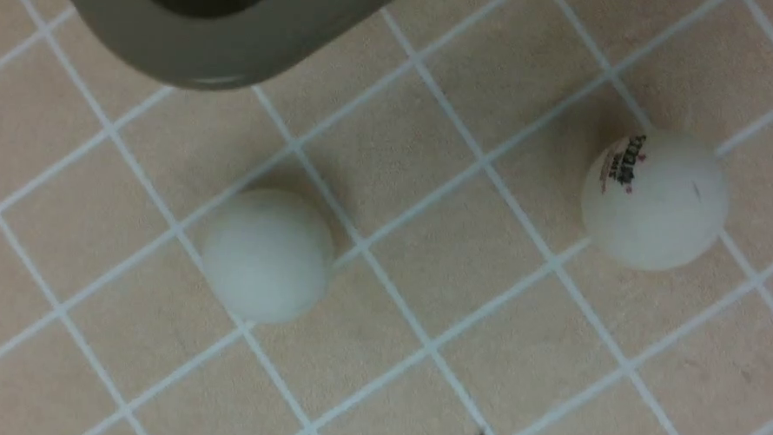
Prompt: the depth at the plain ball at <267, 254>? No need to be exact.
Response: 220 millimetres

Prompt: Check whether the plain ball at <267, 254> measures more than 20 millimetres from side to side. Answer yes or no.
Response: Yes

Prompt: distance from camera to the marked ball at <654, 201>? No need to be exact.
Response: 211 millimetres

